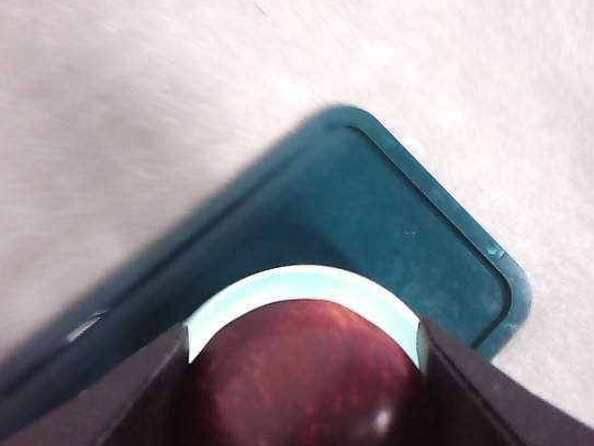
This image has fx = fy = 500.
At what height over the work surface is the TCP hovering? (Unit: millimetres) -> 139 mm.
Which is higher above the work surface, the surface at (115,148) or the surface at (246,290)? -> The surface at (246,290).
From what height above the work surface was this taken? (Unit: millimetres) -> 264 mm.
